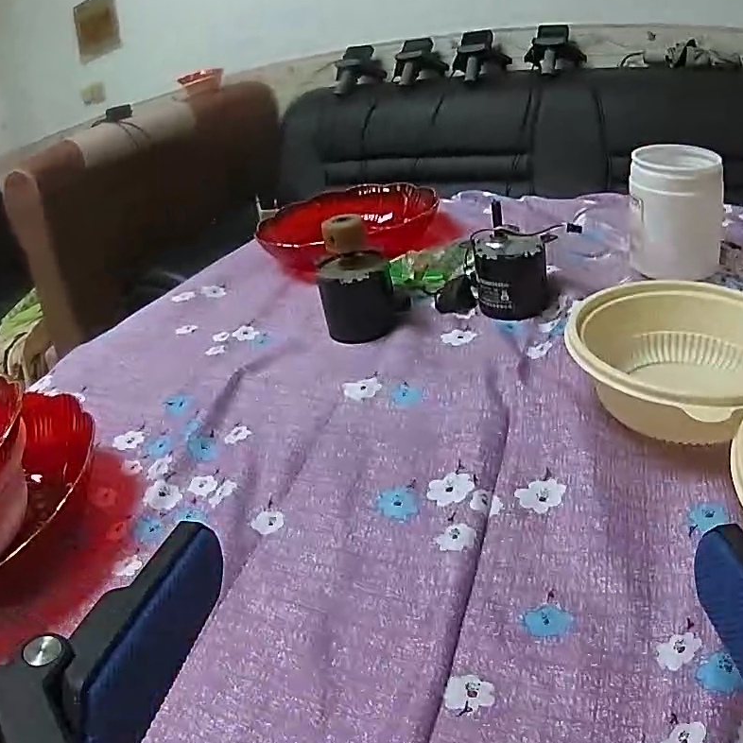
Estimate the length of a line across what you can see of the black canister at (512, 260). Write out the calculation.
Actual span ≈ 5.8 cm
Edge pixels: (473, 264), (547, 258)
Span in the image = √((547 − 473)² + (264 − 258)²) = 74 px
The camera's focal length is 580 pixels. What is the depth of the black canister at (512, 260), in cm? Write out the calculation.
Depth = focal length × actual span / span in the image = 580 × 5.8 / 74 = 45.5 cm
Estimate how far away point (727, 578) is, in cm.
9.1
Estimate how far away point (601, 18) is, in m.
1.431
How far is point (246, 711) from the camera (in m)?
0.199
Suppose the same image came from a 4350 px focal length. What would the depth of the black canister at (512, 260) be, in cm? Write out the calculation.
Depth = focal length × actual span / span in the image = 4350 × 5.8 / 74 = 340.9 cm
